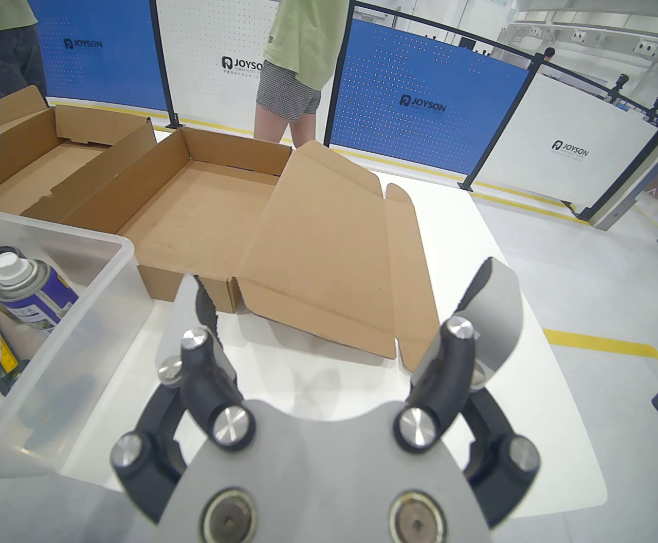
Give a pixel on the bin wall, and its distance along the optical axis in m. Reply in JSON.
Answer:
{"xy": [77, 237], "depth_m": 0.216}

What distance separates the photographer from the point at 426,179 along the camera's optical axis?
238.5 cm

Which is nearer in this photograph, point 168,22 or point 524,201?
point 168,22

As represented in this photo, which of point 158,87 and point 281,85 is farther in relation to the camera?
point 158,87

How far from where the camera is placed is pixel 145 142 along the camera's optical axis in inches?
17.55

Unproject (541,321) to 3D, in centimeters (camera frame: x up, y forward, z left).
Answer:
(-37.2, 144.6, -128.9)

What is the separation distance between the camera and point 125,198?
34.5cm

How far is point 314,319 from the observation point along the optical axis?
0.819 ft

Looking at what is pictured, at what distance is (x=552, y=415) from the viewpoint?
0.27 m

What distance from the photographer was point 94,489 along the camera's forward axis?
0.555 feet

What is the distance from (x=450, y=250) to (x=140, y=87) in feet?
9.99

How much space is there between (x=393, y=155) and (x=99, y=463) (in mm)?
2640

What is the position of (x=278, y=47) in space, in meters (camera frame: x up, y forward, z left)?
(0.748, 0.829, 0.180)

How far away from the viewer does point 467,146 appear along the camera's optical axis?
88.16 inches

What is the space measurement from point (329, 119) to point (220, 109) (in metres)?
1.02

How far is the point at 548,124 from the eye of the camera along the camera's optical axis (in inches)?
79.28

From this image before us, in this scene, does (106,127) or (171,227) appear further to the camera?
(106,127)

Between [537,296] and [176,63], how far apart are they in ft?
10.95
